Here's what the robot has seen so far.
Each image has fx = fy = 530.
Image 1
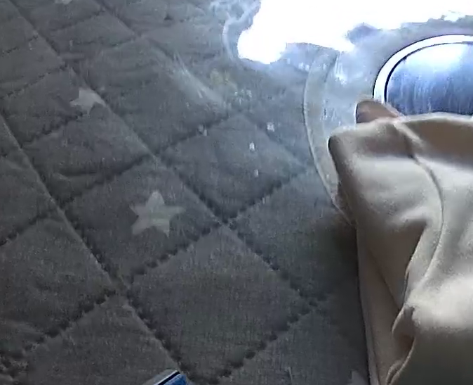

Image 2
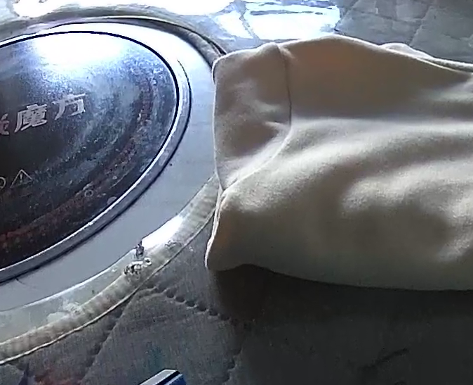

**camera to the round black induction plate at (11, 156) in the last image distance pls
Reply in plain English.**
I'd estimate 27.7 centimetres.

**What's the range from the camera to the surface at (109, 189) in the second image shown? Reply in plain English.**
The camera is 25.3 centimetres from the surface at (109, 189) in the second image shown.

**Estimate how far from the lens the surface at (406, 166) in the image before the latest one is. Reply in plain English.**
Its depth is about 21.4 centimetres.

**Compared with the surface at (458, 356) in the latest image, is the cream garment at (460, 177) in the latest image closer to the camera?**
No

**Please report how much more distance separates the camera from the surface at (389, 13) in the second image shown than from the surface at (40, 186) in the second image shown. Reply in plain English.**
My estimate is 12.2 centimetres.

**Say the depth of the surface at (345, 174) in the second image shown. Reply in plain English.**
Close to 20.0 centimetres.

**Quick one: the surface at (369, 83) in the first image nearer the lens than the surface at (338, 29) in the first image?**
Yes

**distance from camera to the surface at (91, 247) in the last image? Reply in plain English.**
Around 22.6 centimetres.

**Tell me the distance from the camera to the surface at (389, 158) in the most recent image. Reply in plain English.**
It's about 21.3 centimetres away.

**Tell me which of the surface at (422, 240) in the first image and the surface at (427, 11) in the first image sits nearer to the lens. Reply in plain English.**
That's the surface at (422, 240) in the first image.

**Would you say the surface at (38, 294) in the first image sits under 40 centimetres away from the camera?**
Yes

